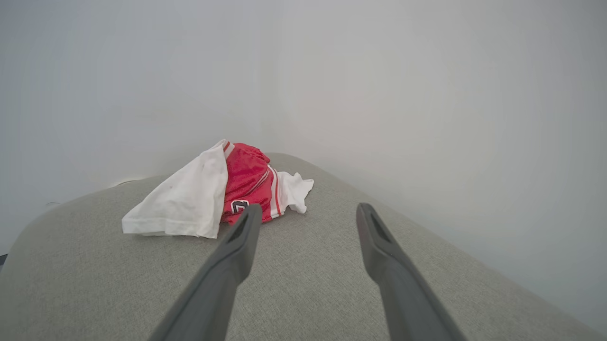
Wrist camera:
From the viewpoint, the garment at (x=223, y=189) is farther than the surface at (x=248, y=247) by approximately 22 cm.
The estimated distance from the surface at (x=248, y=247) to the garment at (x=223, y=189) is 23 cm.
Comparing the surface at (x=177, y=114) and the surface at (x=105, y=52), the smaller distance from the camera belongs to the surface at (x=105, y=52).
